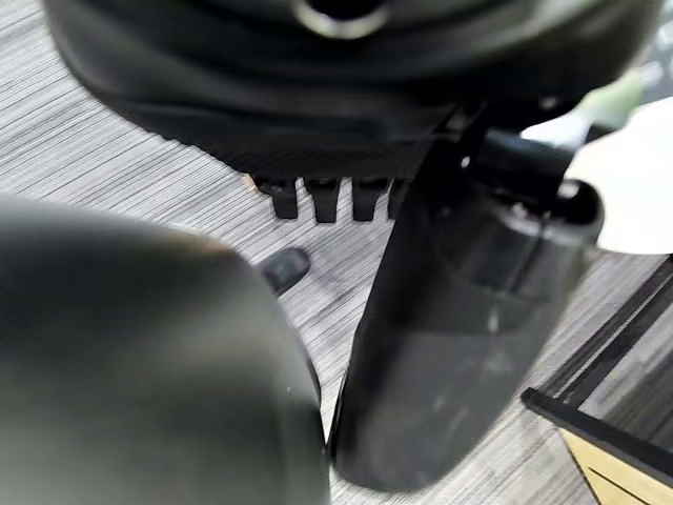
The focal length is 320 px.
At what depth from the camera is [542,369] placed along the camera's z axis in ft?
2.38

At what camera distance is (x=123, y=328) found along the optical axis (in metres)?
0.07

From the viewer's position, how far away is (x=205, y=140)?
0.07m

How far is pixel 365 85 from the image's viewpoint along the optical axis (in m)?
0.05

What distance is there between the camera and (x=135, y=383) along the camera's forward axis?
2.58 inches

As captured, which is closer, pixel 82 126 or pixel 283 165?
pixel 283 165

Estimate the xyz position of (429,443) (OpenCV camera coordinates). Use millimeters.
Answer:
(18, 41, 74)

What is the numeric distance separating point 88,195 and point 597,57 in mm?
680

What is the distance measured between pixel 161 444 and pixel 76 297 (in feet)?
0.11

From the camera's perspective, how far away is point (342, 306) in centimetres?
62.0

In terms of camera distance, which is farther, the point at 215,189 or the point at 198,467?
the point at 215,189

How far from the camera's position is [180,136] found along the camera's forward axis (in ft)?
0.22

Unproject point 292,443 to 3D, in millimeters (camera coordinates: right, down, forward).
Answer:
(-16, 49, 87)

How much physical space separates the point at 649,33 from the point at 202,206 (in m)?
0.61

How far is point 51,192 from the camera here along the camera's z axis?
0.52 metres

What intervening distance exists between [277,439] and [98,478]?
0.04 meters

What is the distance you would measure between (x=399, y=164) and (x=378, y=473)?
8.0 cm

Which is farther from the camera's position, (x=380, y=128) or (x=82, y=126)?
(x=82, y=126)

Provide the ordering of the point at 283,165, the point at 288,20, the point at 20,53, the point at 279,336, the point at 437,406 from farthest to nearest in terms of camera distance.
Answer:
the point at 20,53, the point at 279,336, the point at 283,165, the point at 437,406, the point at 288,20

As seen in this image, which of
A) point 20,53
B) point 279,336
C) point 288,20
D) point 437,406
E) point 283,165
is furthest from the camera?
point 20,53

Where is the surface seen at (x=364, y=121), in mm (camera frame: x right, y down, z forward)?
(2, -25, 56)

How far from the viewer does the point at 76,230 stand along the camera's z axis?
0.06m

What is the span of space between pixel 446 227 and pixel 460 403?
0.123ft
